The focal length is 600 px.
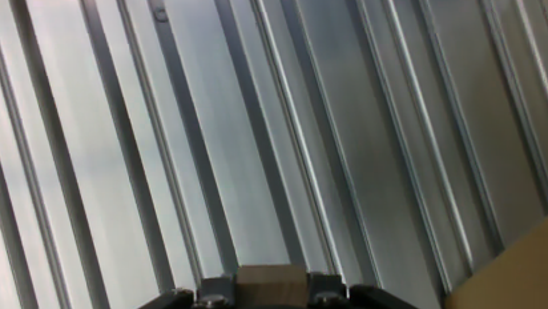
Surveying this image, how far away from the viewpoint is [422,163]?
1.213ft

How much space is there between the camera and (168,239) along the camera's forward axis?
1.200 feet

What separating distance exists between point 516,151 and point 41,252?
11.58 inches

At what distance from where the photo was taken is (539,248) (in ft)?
0.910

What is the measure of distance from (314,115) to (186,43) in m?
0.090

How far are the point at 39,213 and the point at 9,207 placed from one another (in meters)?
0.018

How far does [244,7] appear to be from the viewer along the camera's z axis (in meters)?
0.369

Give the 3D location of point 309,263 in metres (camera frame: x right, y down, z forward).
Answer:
(0.021, 0.064, 0.358)

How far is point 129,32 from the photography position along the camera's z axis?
1.208ft

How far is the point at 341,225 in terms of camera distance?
36.8cm

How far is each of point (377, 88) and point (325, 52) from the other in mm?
39

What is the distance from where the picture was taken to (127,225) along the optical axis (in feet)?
1.197

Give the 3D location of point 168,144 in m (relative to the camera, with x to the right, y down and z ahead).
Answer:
(-0.064, -0.006, 0.366)

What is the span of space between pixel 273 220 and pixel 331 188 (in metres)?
0.041

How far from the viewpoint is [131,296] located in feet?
1.191

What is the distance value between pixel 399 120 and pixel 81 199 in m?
0.199

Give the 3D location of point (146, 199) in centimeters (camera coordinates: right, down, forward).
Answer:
(-7.7, 2.7, 36.6)

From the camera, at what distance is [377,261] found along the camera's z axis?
1.209ft
